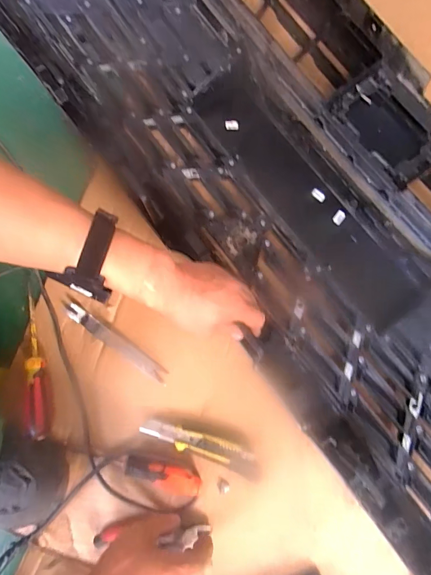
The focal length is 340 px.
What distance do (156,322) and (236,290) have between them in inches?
7.12

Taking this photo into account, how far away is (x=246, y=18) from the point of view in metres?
0.528

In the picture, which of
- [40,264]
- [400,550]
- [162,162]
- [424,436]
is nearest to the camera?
[40,264]

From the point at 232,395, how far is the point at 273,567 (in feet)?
0.749

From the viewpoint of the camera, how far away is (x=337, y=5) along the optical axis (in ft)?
1.765

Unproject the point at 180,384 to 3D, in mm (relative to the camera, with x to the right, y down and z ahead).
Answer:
(-51, 141, 498)

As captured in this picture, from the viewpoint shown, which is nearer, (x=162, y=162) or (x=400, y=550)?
(x=400, y=550)

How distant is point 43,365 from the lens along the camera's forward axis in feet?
1.575

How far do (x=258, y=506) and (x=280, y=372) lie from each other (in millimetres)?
182

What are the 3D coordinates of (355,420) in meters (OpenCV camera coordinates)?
(0.191, 0.181, 0.467)

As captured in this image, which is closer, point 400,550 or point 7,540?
point 400,550

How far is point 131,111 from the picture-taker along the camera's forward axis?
1.766 ft

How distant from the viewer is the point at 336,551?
1.521 ft

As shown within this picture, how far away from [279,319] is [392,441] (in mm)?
215

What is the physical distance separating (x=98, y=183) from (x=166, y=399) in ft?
1.086

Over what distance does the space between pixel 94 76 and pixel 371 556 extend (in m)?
0.806

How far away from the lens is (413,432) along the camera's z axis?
0.450 m

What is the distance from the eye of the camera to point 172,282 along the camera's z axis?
34.6 cm

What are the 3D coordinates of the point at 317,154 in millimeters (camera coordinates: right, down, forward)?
(158, -206, 534)

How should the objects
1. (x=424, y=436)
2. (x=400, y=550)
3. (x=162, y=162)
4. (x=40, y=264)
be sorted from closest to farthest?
(x=40, y=264), (x=400, y=550), (x=424, y=436), (x=162, y=162)

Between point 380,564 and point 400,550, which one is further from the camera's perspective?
point 380,564

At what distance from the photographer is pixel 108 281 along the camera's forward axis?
0.326m

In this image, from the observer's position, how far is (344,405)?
1.549 feet
